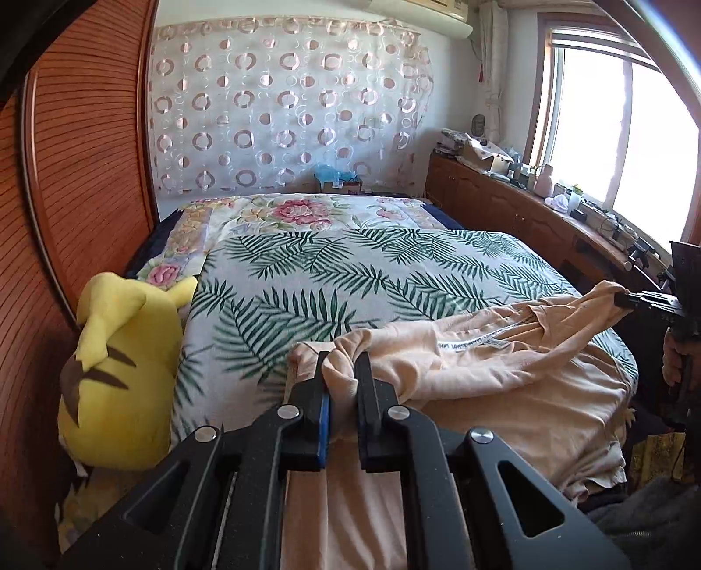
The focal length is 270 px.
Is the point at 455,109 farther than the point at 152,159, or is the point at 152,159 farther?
the point at 455,109

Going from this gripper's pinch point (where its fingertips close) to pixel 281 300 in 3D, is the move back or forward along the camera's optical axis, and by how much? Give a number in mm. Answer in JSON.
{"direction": "forward", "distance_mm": 179}

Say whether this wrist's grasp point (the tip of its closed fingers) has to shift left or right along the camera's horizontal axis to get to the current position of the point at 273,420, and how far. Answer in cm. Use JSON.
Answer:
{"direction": "left", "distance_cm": 2.0}

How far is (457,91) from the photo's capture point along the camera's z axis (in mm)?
1732

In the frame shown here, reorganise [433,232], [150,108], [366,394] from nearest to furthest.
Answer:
[366,394] < [433,232] < [150,108]

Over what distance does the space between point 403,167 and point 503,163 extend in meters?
0.845

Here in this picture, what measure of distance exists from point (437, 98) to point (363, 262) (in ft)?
7.367

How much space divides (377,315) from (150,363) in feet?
1.236

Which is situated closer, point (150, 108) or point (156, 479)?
point (156, 479)

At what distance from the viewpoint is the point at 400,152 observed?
6.504ft

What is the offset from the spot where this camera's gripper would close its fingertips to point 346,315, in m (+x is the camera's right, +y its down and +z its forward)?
(0.002, -0.011, 0.168)

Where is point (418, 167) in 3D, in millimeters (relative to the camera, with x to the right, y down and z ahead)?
(638, -1100, 2107)

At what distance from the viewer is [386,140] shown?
1901 mm

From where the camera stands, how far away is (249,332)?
0.872 ft

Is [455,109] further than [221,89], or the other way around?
[455,109]

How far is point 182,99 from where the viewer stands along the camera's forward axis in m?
1.271

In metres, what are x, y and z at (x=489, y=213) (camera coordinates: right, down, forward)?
(0.987, -0.552, 1.603)

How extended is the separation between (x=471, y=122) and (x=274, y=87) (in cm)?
175.3

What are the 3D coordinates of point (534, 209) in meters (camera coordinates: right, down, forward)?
(1.121, -0.500, 1.251)

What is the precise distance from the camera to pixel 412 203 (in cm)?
151.8

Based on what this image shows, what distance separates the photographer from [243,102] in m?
1.450

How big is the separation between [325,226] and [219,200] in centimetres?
58.8

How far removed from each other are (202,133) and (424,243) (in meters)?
1.881

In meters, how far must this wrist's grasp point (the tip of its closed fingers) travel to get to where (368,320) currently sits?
0.167

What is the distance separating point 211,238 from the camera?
2.983 ft

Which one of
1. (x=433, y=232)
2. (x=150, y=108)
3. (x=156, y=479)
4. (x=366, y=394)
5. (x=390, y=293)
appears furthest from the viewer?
(x=150, y=108)

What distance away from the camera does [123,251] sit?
2.389ft
